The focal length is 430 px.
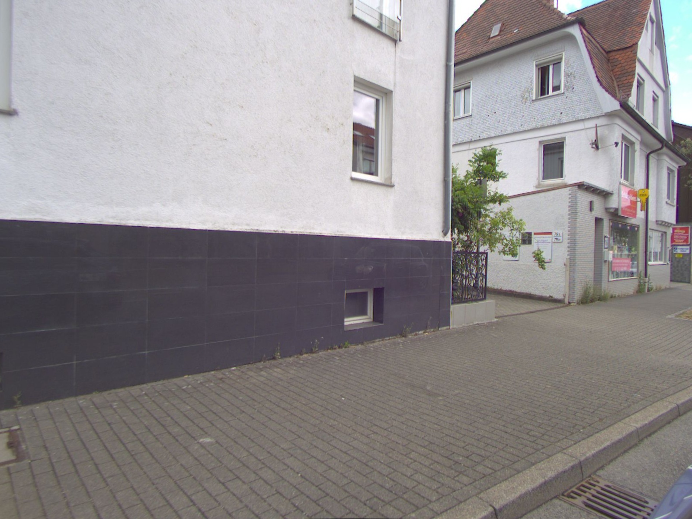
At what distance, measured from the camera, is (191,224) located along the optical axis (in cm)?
457

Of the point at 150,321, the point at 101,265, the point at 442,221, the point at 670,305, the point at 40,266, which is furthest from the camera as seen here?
the point at 670,305

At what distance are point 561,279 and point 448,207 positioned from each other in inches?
279

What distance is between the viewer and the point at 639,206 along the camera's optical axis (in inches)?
611

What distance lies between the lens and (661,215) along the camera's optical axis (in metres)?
18.8

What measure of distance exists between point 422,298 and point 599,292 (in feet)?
28.8

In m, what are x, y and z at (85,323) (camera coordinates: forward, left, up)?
(3.94, 2.34, -0.56)

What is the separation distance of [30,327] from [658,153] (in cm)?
2248

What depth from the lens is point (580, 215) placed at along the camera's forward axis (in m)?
12.3

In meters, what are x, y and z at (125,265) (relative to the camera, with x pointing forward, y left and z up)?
(4.13, 2.09, -0.06)

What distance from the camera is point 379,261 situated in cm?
649

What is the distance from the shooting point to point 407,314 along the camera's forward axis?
6968mm

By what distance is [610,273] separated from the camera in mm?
14339

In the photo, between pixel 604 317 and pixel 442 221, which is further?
pixel 604 317

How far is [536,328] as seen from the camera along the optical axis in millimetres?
8067

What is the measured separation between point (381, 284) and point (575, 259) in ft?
27.8

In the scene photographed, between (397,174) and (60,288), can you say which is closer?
(60,288)

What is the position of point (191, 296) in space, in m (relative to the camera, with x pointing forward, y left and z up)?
(4.55, 1.62, -0.37)

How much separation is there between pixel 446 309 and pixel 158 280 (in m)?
5.03

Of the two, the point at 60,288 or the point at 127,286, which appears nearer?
the point at 60,288

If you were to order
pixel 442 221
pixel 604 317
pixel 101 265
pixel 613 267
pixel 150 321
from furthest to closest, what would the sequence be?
pixel 613 267 → pixel 604 317 → pixel 442 221 → pixel 150 321 → pixel 101 265

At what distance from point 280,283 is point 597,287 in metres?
12.0

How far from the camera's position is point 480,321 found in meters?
8.58
